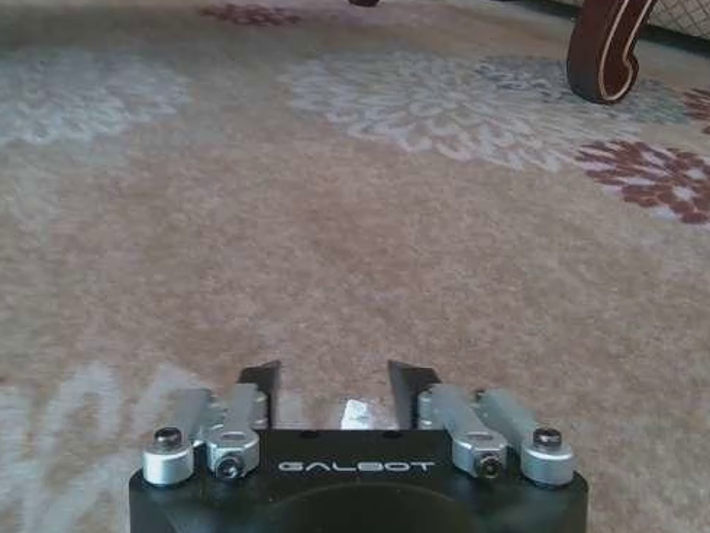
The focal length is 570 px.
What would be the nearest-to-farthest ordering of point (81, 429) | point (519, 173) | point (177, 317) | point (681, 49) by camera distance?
point (81, 429) < point (177, 317) < point (519, 173) < point (681, 49)

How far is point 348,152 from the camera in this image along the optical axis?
1.712 ft

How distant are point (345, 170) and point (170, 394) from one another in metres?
0.28

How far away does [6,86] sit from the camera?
55.6cm

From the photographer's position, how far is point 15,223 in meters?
0.35

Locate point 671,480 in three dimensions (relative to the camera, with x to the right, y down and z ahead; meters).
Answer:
(0.140, 0.095, 0.263)

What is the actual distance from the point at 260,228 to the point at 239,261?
0.04 meters

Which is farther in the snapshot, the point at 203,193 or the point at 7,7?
the point at 7,7

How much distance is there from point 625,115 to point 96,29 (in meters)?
0.74

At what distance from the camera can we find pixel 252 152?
0.49 meters

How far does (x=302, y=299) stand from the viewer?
33.3cm

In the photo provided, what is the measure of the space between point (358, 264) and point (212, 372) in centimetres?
13.2

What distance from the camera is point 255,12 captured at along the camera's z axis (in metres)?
1.02

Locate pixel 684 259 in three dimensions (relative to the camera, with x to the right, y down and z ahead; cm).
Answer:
(24.4, -0.5, 43.7)

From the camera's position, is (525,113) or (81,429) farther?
(525,113)

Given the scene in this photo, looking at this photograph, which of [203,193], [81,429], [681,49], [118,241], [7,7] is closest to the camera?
[81,429]

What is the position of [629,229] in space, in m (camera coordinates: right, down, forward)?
(0.219, -0.030, 0.467)

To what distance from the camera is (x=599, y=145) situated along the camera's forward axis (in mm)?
628

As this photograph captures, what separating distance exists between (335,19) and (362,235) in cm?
76.9

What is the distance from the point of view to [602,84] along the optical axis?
0.75m

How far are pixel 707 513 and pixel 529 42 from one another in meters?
0.96

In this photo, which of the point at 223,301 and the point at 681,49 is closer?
the point at 223,301

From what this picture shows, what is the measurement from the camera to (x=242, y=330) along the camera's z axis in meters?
0.30
